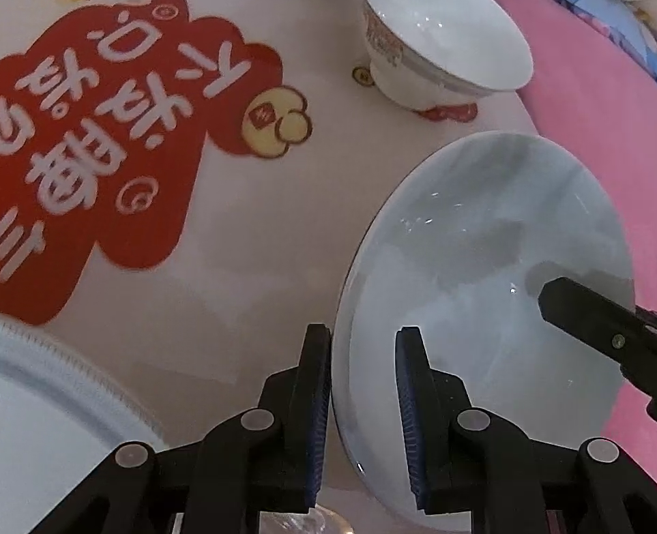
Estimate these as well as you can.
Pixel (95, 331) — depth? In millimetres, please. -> 153 millimetres
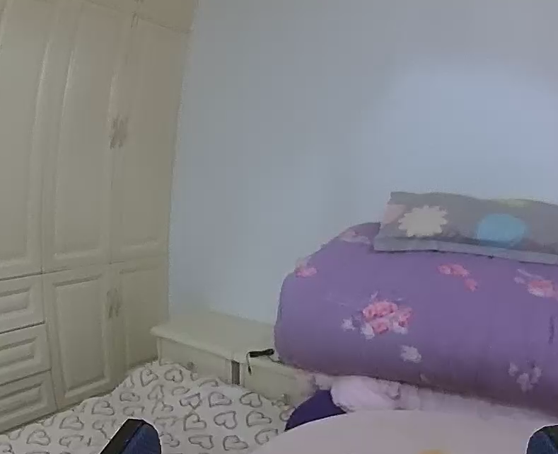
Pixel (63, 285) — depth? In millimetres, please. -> 1694 millimetres
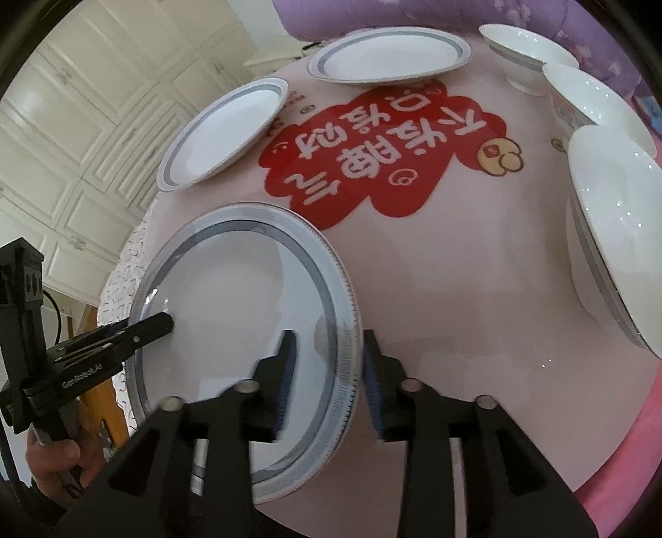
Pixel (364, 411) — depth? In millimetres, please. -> 121 millimetres
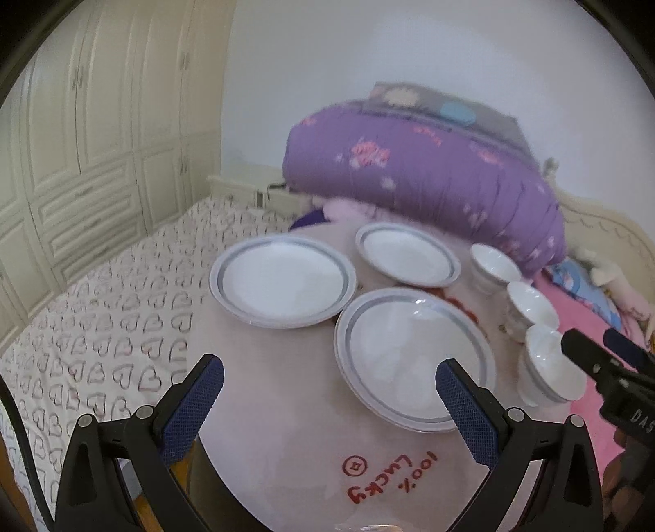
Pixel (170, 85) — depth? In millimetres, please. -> 1013 millimetres
